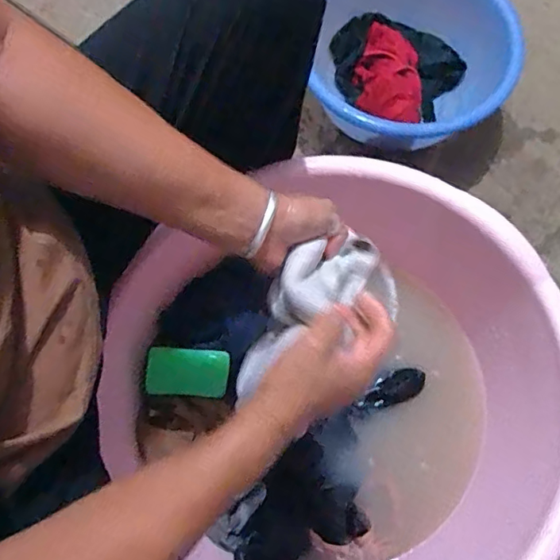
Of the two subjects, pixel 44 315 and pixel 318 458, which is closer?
pixel 44 315

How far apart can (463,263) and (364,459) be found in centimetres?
30.1

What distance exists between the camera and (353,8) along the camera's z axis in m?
0.889

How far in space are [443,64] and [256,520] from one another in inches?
32.09

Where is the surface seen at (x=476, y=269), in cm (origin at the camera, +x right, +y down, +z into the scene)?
(25.8, -1.2, 65.2)

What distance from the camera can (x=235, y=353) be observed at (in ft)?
2.117

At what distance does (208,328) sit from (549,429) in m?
0.453

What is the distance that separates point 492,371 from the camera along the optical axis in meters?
0.701

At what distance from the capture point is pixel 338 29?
2.920ft

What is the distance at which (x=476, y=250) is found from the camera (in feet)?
2.077

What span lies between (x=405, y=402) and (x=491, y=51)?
0.603m

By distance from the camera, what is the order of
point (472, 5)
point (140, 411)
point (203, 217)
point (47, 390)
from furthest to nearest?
point (472, 5) > point (140, 411) > point (203, 217) > point (47, 390)

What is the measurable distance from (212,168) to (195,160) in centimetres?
1.5

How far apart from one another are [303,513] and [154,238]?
393 mm

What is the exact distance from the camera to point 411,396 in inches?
28.16

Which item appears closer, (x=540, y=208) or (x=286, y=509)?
(x=286, y=509)

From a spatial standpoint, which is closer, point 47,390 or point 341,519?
point 47,390

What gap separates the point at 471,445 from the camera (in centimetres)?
69.2

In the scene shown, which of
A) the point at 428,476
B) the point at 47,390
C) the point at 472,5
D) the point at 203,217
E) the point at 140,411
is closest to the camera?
the point at 47,390

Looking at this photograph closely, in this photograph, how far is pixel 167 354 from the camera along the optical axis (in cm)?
63.0

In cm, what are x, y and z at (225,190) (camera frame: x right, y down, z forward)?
(-4.3, -7.1, 40.7)

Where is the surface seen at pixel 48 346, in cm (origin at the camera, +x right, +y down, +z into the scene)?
(-16.6, 4.9, 36.3)

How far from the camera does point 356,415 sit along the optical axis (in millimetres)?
706
